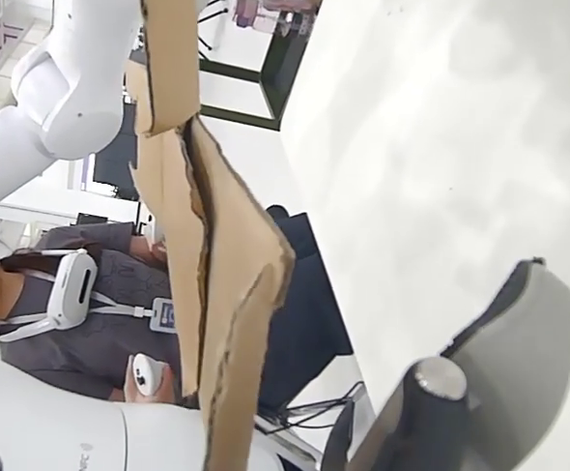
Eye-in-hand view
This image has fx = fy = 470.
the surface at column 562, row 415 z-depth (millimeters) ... 256
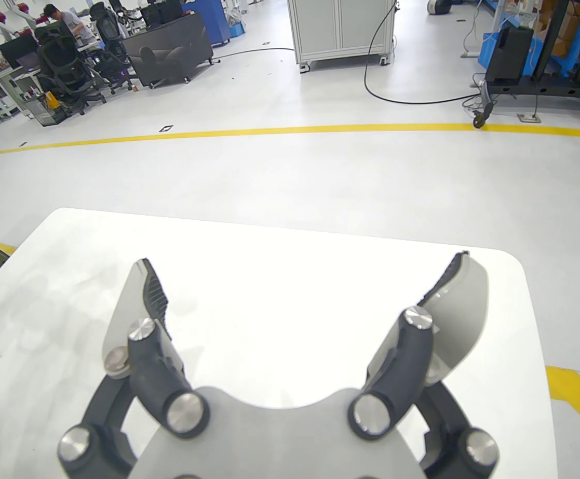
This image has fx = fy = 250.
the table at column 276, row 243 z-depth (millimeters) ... 421
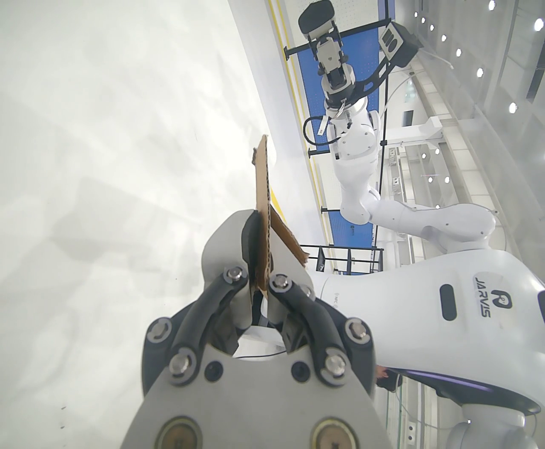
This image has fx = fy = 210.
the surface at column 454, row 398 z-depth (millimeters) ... 333
